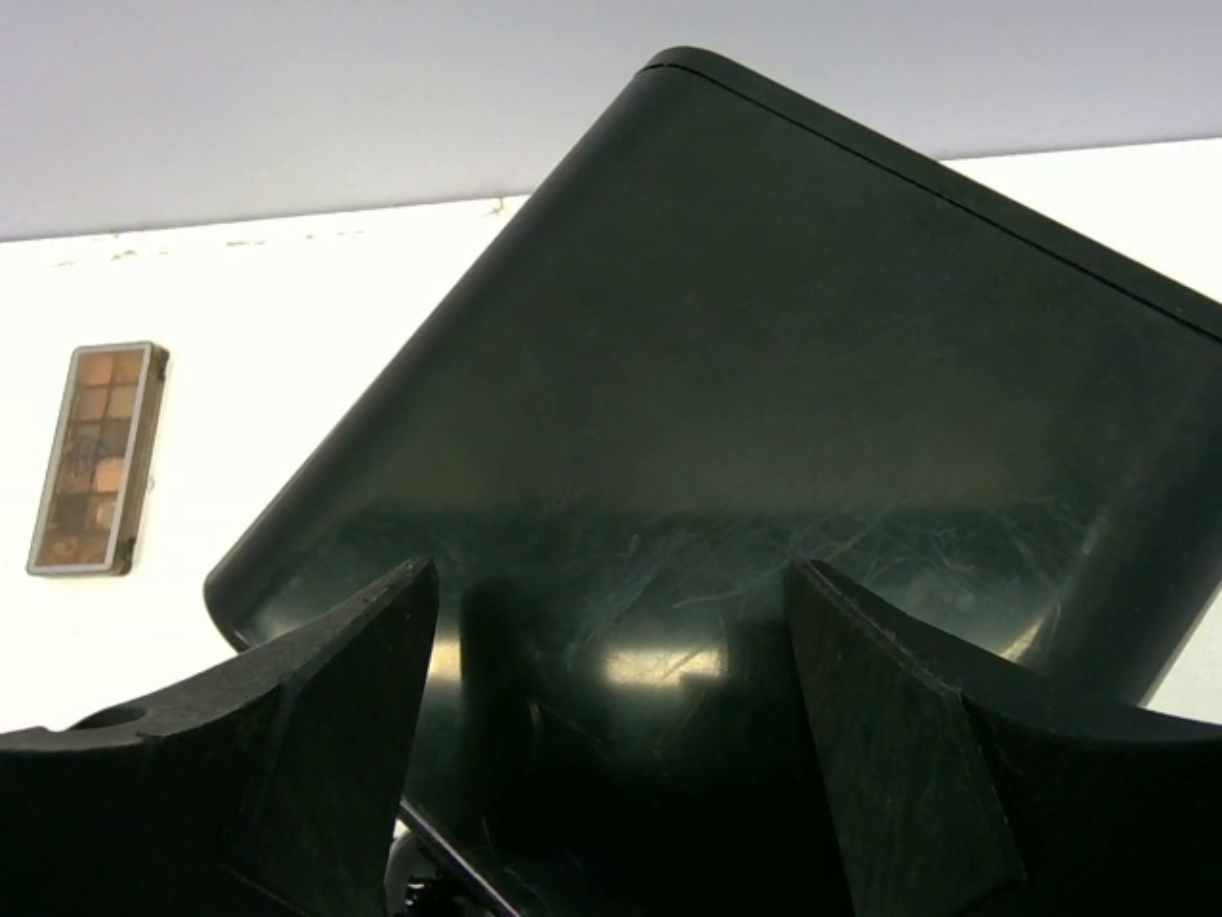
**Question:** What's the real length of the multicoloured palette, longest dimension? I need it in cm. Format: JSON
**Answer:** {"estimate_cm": 12.7}

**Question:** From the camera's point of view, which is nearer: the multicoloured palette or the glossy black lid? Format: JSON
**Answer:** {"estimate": "glossy black lid"}

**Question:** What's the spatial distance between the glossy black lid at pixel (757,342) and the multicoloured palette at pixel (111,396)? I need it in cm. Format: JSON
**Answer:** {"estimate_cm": 39.0}

